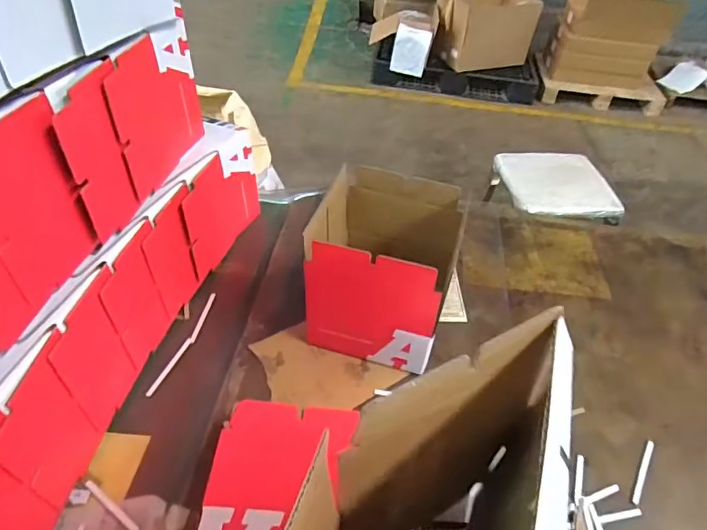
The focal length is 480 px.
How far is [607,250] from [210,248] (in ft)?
2.310

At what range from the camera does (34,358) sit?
1.560 feet

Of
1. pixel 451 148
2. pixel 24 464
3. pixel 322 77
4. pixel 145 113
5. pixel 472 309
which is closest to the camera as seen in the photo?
pixel 24 464

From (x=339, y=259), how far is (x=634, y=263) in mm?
586

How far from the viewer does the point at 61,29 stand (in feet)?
1.448

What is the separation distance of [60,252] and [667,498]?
73.3cm

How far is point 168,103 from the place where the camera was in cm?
64.7

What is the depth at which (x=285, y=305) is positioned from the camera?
76.2 cm

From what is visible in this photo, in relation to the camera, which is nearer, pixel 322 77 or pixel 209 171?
pixel 209 171

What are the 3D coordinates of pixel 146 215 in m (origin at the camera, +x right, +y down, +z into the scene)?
(-0.256, -0.061, 0.618)

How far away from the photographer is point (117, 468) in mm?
569

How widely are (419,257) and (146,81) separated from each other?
1.406 feet

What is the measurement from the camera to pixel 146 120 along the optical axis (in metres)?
0.600

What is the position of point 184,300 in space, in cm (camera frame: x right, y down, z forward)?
(-24.7, 5.2, 72.9)

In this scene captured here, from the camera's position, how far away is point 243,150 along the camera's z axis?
79.5 cm

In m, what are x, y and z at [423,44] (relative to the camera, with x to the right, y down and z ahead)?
(0.387, -1.215, 2.650)

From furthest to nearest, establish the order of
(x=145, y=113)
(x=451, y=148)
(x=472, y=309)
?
(x=451, y=148)
(x=472, y=309)
(x=145, y=113)

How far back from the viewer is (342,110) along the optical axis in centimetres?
263.2

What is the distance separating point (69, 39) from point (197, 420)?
1.430 feet

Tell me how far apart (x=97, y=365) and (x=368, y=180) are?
40.7cm

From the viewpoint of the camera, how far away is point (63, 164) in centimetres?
48.3

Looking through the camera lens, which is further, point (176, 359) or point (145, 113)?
point (176, 359)

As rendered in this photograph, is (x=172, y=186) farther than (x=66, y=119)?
Yes
